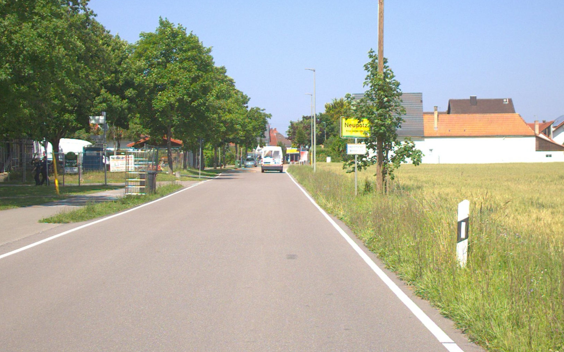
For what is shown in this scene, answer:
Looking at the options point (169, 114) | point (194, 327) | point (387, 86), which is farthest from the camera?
point (169, 114)

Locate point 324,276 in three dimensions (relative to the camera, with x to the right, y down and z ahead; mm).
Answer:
(554, 1314, 15619)

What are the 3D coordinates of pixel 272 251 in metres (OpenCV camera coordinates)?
(-0.16, 1.24, 19.75)

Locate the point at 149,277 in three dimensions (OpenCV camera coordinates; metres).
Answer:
(-1.71, 1.31, 15.37)

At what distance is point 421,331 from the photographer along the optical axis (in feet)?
34.9

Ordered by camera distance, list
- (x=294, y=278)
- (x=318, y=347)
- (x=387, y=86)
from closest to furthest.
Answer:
(x=318, y=347)
(x=294, y=278)
(x=387, y=86)

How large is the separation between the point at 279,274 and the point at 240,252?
3436 mm

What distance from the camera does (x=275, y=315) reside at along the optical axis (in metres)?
11.8

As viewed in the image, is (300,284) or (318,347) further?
(300,284)

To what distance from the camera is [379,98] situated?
37.7 meters

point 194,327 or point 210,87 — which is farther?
point 210,87

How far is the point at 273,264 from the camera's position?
17.3 metres

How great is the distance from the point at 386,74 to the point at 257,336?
27887 mm

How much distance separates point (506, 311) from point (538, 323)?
1.35 metres

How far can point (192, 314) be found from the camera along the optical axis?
11.8 meters

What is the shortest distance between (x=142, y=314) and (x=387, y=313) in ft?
8.02

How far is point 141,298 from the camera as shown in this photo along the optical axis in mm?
13190

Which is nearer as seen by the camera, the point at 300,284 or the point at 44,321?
the point at 44,321

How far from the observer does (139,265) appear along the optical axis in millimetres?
17126

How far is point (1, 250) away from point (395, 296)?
8841 mm

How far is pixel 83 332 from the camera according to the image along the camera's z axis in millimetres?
10563

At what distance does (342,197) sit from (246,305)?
23247mm

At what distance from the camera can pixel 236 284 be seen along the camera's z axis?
47.8 feet
